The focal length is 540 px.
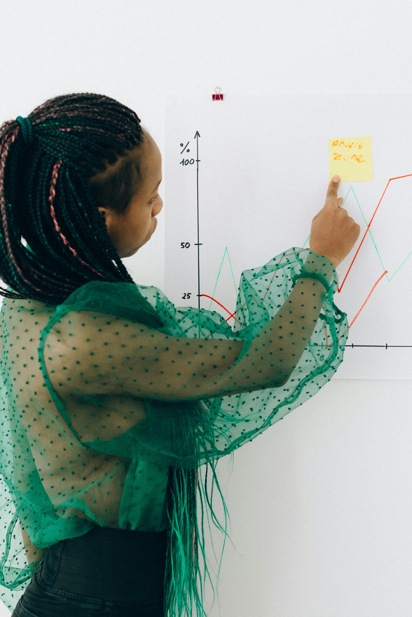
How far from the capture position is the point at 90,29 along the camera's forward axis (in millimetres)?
940

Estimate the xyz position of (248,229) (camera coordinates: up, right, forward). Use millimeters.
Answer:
(138, 73, 941)

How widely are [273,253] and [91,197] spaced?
402 millimetres

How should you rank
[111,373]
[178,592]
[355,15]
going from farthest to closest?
[355,15], [178,592], [111,373]

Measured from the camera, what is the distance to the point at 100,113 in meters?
0.66

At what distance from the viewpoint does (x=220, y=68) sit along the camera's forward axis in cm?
93

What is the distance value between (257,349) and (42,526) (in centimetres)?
37

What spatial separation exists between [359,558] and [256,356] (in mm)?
540

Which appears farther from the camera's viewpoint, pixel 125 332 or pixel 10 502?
pixel 10 502

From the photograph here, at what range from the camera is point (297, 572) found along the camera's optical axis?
99 cm

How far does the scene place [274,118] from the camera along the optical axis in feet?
3.05

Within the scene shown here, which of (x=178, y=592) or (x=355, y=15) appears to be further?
(x=355, y=15)

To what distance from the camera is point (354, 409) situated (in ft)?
3.19

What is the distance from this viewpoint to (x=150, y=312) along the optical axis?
668 mm

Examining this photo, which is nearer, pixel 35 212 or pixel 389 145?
pixel 35 212

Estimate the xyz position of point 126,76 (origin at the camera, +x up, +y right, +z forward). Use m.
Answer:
(0.41, -0.14, 0.94)

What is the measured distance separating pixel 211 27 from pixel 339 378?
652mm

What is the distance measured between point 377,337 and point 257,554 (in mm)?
444

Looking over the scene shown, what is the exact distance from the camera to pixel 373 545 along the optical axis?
3.24 feet

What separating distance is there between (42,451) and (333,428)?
519mm

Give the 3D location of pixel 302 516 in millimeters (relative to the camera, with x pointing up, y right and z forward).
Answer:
(-372, 172, 987)

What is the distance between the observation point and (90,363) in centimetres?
60

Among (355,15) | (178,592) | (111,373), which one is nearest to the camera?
(111,373)
